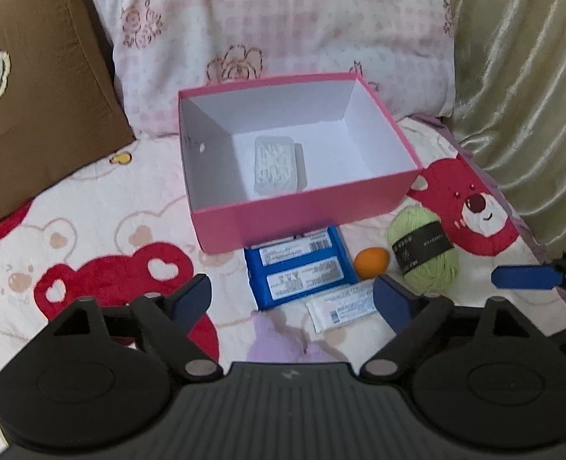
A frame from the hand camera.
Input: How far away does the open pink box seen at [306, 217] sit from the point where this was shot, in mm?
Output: 365
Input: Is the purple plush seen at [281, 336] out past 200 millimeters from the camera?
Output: yes
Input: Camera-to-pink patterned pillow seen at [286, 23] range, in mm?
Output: 390
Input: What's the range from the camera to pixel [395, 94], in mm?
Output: 483
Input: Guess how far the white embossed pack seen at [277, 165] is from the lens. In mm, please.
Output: 427
